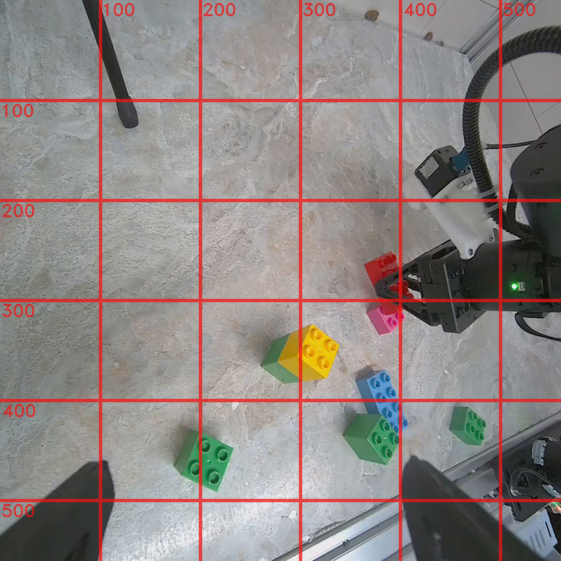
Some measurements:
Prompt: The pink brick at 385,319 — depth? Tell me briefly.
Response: Roughly 374 millimetres from the viewpoint.

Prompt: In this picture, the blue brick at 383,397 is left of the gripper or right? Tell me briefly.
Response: I'm going with right.

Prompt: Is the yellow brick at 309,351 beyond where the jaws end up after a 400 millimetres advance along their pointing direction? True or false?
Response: false

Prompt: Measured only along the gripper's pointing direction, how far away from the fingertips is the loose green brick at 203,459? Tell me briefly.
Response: 99 millimetres from the fingertips.

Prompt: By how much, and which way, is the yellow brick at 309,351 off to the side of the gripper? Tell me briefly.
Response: About 43 millimetres right.

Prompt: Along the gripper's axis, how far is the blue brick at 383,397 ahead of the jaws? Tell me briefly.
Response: 193 millimetres along the approach axis.

